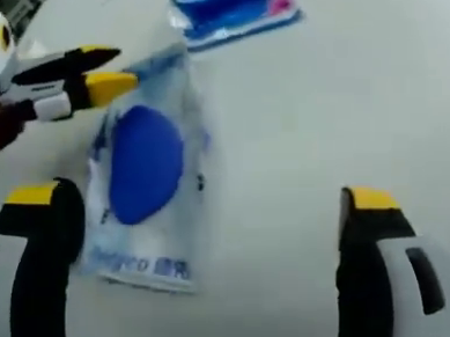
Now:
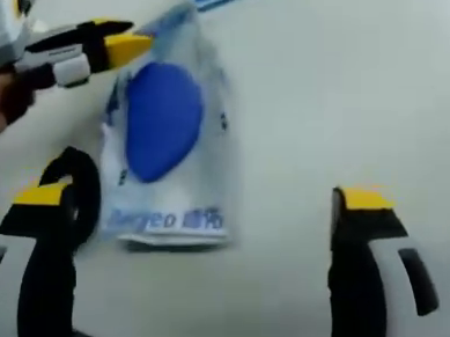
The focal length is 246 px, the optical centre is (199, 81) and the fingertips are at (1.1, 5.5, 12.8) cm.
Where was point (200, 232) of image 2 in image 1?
[170, 280]
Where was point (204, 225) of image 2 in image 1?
[173, 274]
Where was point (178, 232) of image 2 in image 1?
[150, 277]
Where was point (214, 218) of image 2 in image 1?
[183, 269]
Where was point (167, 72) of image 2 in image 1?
[152, 119]
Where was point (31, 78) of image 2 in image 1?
[15, 112]
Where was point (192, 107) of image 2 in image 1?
[173, 160]
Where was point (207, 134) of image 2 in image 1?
[183, 192]
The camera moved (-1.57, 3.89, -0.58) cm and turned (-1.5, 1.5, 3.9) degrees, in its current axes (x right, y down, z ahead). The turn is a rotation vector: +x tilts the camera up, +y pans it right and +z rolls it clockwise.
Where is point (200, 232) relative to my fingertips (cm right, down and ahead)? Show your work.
Match in image 1: (170, 280)
Lens distortion: too large to triangulate
Depth ~ 13.6 cm
Right of the camera ~ 0.1 cm
Down from the camera ~ 9.6 cm
From the fingertips = (right, down, depth) - fingertips = (0.1, 9.6, 13.6) - (1.1, 5.5, 12.8) = (-1.0, 4.1, 0.8) cm
Between the fingers? no
